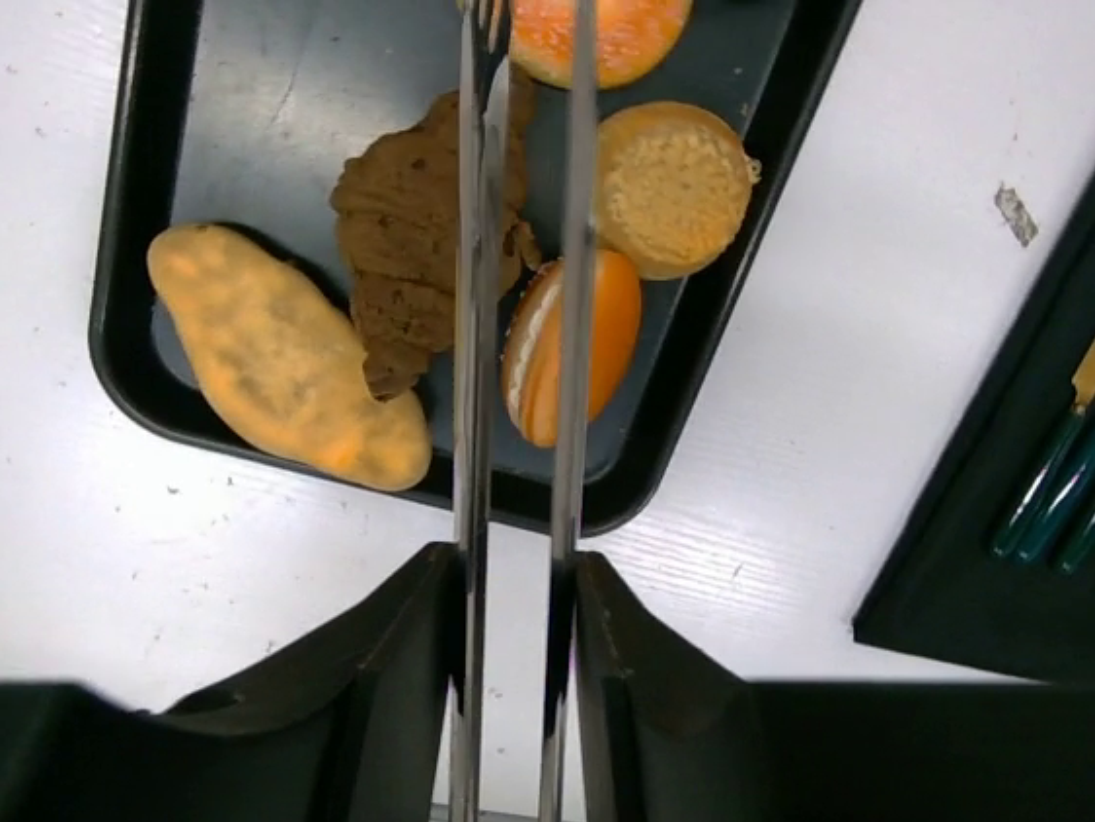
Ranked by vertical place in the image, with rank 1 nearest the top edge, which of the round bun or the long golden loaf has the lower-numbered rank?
the round bun
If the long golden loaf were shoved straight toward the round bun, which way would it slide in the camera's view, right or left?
right
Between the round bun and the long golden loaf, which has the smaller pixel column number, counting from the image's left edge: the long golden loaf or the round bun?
the long golden loaf
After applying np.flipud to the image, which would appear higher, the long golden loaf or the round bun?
the long golden loaf
